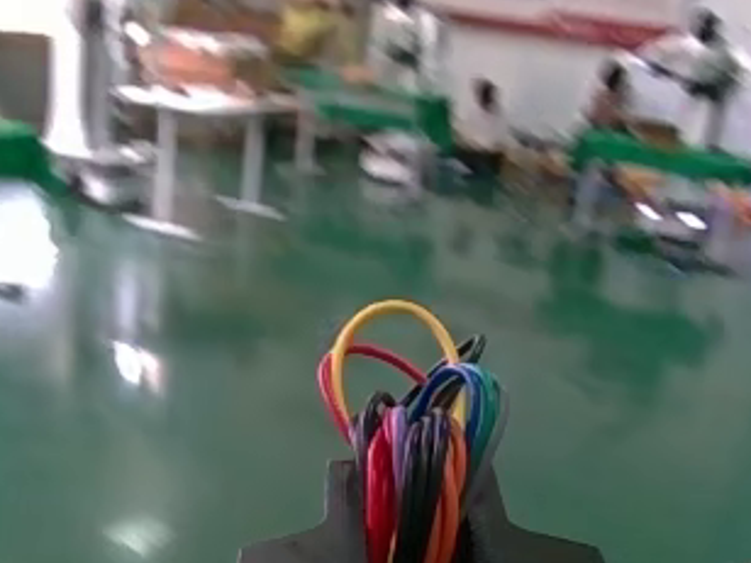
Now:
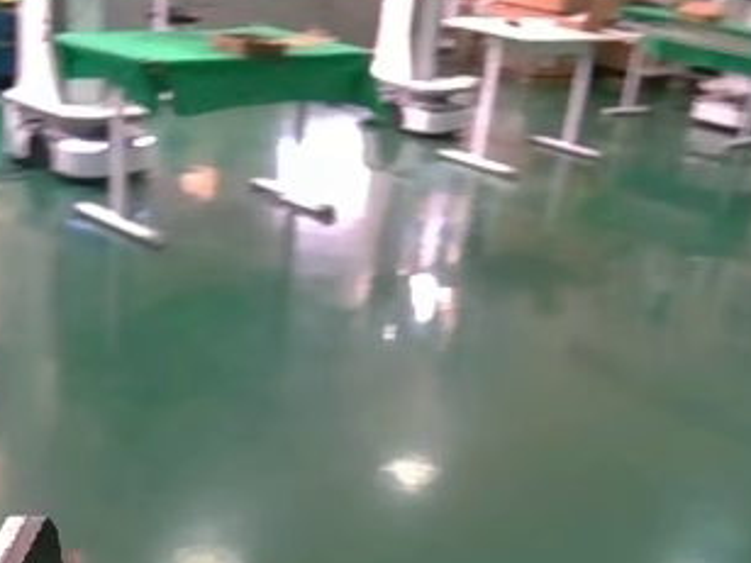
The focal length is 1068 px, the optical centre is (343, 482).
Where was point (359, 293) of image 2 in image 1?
[60, 366]
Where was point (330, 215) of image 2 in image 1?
[18, 292]
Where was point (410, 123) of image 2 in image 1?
[92, 193]
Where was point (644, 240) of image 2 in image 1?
[329, 292]
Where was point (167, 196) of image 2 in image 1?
out of view
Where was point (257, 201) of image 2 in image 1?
out of view
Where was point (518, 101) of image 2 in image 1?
[197, 167]
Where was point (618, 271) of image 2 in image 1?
[307, 324]
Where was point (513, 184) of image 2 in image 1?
[202, 246]
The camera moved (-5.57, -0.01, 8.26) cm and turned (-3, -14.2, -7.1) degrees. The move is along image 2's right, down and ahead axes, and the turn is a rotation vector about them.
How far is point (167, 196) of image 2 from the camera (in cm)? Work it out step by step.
In image 1: out of view, so can't triangulate
Depth by eye ≈ 448.4 cm
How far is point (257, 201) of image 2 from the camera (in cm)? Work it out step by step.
In image 1: out of view, so can't triangulate
Depth by eye ≈ 457.6 cm
